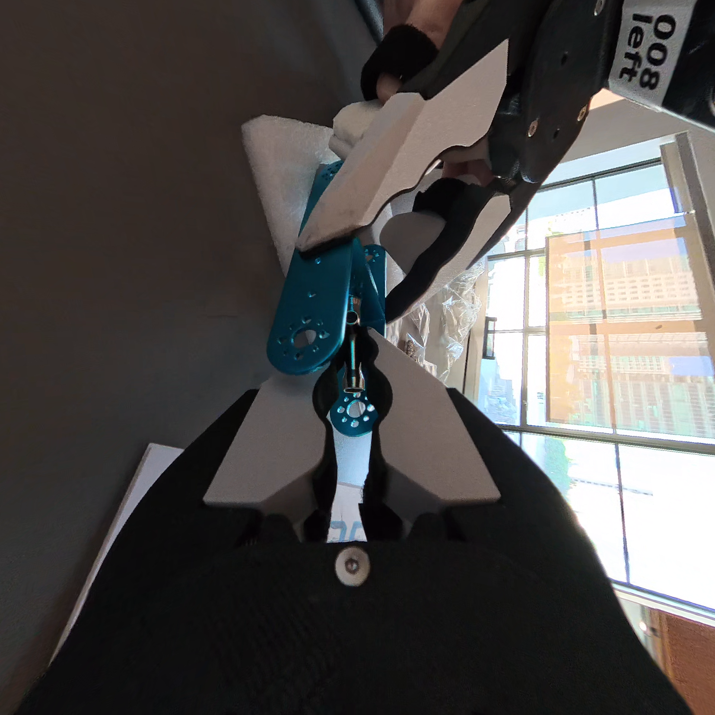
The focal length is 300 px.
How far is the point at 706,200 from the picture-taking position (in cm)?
315.2

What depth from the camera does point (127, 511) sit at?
88 millimetres

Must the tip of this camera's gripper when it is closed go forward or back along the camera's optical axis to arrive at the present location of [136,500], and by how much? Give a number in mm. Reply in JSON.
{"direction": "back", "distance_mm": 62}

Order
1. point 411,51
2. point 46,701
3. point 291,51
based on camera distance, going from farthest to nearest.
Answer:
1. point 291,51
2. point 411,51
3. point 46,701

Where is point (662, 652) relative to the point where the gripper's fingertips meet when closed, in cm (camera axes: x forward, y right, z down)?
(173.2, 191.7, 186.8)

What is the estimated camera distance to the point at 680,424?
2.653 m

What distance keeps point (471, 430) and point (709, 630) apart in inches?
135.62

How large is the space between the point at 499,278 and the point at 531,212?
120.6 centimetres

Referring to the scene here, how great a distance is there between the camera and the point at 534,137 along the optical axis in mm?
137

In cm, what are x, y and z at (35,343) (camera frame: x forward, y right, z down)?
(7.3, -7.8, -0.3)

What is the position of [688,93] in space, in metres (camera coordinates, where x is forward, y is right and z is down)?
(0.115, 0.127, -0.101)

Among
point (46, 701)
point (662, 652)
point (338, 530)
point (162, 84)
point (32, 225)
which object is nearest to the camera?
point (46, 701)

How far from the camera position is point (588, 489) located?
281.3cm

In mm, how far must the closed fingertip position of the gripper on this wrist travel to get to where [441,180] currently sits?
101

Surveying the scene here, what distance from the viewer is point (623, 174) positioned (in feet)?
13.040

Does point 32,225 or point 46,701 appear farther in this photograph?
point 32,225

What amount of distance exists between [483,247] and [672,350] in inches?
158.76

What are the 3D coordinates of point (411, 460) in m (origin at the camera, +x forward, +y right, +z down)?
(0.073, 0.013, 0.025)

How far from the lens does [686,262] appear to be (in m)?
3.139

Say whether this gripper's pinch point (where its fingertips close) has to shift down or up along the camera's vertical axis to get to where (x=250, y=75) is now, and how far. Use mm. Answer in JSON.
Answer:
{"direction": "up", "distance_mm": 107}

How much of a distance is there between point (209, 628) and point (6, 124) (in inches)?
4.41

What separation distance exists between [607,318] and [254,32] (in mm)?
4228

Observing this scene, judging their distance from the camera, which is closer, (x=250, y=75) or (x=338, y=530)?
(x=250, y=75)

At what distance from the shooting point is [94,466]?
8.2cm

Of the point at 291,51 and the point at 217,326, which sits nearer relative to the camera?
the point at 217,326

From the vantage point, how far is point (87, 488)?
81mm

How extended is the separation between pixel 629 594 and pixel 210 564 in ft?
10.534
